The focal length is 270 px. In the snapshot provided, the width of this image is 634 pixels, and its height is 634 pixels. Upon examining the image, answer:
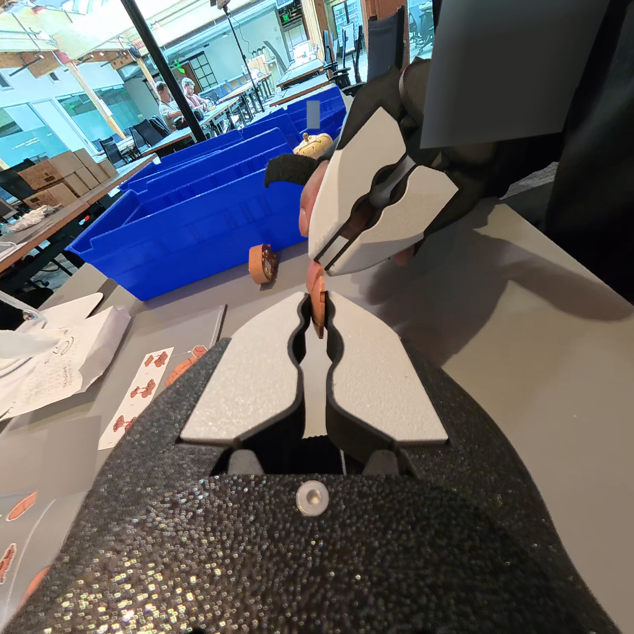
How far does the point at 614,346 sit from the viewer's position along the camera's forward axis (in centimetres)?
16.0

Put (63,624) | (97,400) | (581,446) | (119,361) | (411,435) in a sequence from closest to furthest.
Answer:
(63,624) < (411,435) < (581,446) < (97,400) < (119,361)

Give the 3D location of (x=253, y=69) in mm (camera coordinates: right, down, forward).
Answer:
(-1146, -4492, 4822)

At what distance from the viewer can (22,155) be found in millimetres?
4817

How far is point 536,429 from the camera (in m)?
0.14

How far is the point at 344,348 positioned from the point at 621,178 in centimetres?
24.1

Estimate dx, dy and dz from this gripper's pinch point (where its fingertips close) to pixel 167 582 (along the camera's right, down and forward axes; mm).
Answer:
(-21, 50, -104)

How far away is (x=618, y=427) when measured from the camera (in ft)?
0.44

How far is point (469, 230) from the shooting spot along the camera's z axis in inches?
10.73

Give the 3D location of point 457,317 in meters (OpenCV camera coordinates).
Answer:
(0.109, 0.000, 0.207)

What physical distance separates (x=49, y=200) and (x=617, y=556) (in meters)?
2.96

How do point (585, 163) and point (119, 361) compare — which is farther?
point (119, 361)

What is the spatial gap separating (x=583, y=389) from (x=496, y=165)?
0.23m

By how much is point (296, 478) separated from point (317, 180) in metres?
0.16

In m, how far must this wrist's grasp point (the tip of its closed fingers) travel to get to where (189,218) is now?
0.24

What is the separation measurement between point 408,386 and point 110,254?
1.257ft

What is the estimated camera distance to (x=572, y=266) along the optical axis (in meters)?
0.21

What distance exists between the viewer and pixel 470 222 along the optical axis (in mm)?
282

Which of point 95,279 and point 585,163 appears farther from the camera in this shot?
point 95,279

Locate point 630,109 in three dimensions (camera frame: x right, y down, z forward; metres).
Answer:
(0.199, -0.132, 0.169)

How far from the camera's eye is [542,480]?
0.13 m

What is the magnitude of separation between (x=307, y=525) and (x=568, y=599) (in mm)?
42

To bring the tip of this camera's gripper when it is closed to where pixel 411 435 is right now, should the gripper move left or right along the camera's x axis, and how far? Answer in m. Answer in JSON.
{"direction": "right", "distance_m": 0.023}

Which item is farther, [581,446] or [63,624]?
[581,446]

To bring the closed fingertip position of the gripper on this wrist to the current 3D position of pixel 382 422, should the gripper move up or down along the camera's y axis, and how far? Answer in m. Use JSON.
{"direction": "down", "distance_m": 0.037}

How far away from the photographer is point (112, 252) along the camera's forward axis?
1.055ft

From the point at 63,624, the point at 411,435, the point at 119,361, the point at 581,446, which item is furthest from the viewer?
the point at 119,361
